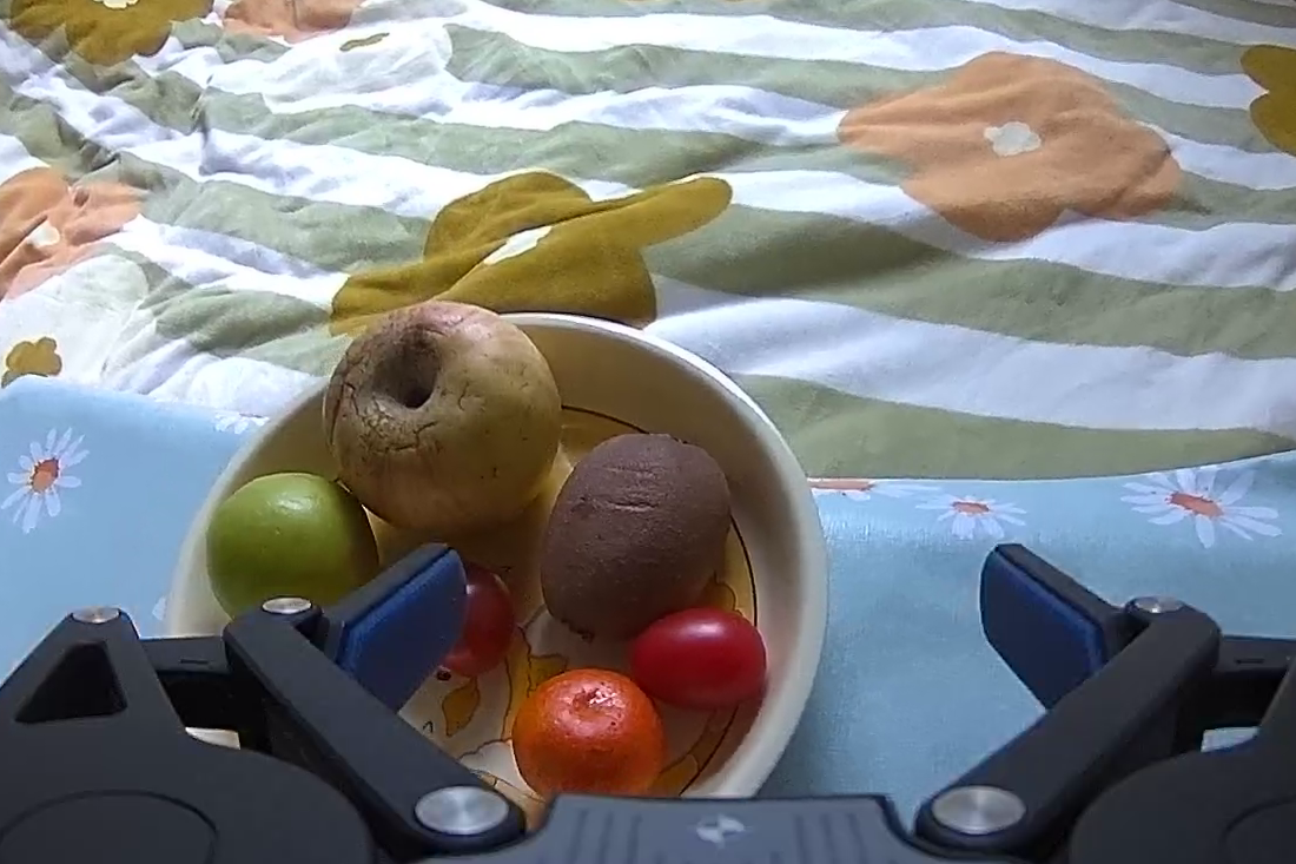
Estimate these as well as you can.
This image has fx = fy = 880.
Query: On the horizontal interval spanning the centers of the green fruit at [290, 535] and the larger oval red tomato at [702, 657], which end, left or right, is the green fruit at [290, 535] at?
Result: left
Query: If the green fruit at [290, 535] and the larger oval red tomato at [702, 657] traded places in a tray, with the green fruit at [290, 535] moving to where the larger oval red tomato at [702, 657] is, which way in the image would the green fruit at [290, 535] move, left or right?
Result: right
